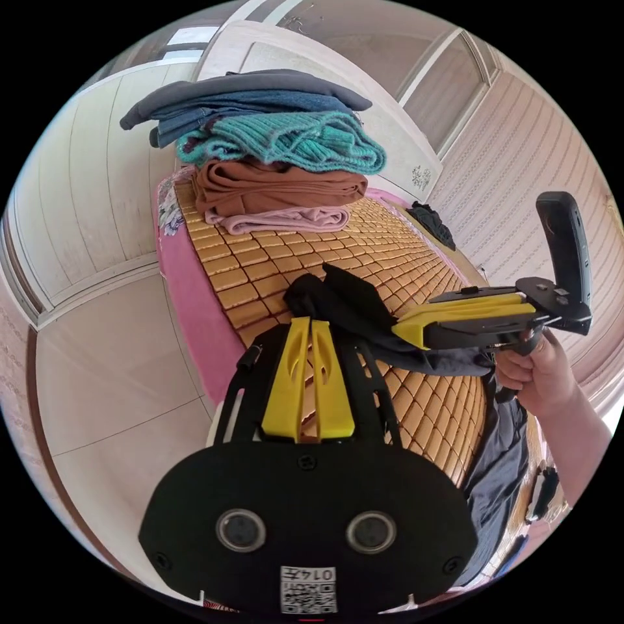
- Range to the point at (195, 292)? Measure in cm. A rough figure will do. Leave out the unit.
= 20
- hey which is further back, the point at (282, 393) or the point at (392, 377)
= point at (392, 377)
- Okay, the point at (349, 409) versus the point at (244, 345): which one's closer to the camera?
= point at (349, 409)
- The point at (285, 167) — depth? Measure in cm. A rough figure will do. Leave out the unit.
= 22
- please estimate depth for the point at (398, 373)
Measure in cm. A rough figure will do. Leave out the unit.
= 23
